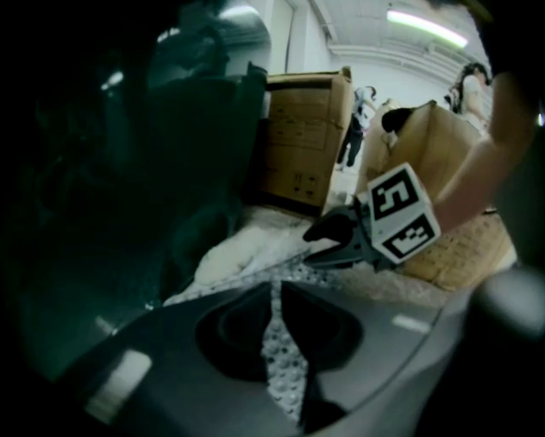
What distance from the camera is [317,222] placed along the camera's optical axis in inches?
9.35

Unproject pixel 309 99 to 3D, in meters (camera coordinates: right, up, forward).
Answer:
(0.107, 0.346, 0.293)

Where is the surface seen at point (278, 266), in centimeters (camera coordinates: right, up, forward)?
(1.6, -11.8, 31.0)

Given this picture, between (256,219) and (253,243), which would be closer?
(253,243)

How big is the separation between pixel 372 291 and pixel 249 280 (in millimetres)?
299

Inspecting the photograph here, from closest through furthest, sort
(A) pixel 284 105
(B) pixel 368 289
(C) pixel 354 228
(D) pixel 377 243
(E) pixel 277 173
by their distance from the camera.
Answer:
(D) pixel 377 243 → (C) pixel 354 228 → (B) pixel 368 289 → (A) pixel 284 105 → (E) pixel 277 173

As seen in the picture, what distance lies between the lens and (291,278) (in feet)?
0.926

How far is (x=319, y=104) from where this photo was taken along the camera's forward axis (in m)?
0.289

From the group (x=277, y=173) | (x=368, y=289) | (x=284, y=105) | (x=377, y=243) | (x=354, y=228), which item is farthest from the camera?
(x=277, y=173)

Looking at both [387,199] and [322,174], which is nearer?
[387,199]

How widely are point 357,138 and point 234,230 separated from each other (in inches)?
85.19

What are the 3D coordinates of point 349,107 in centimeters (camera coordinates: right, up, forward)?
(24.2, 34.8, 29.8)

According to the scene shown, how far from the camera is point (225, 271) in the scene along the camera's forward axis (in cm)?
21.9

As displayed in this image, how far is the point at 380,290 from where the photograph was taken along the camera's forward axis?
9.92 inches

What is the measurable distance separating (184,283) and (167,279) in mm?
40

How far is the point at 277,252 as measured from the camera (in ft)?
1.152

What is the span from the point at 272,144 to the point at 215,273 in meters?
0.424

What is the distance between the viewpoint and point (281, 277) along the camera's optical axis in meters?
0.283

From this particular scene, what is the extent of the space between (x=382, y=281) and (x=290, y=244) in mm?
287

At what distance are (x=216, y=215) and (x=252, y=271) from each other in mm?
153

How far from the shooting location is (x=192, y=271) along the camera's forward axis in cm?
23.6

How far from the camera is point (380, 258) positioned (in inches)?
4.84

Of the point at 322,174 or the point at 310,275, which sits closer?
the point at 310,275
